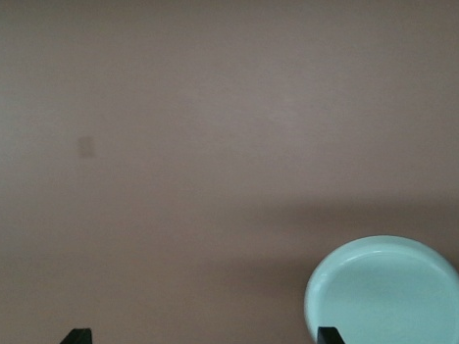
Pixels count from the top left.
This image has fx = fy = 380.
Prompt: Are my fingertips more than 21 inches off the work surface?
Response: No.

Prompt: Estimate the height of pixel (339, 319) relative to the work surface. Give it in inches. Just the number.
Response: 0.7

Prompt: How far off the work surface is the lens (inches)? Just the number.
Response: 18.1

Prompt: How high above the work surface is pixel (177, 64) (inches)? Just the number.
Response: 0.0

